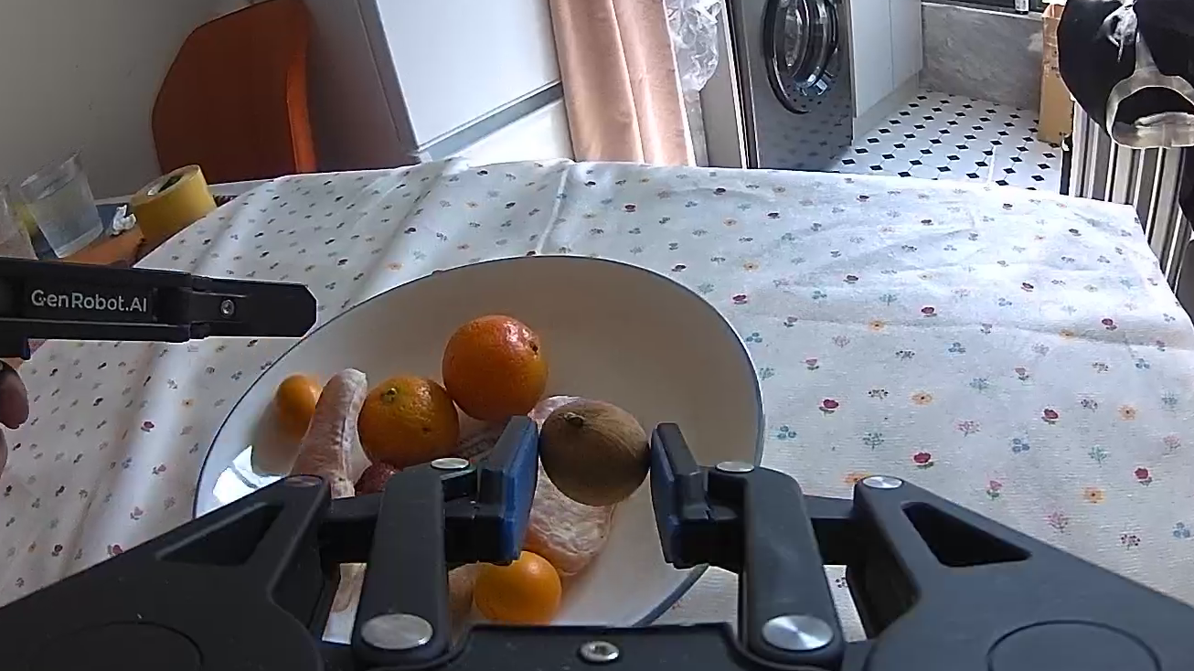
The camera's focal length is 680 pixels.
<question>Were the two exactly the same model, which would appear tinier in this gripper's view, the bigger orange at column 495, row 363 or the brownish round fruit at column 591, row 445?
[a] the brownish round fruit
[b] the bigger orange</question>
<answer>[b]</answer>
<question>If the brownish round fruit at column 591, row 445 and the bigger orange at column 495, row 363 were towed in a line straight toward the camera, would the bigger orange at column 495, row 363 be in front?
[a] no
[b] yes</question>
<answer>[a]</answer>
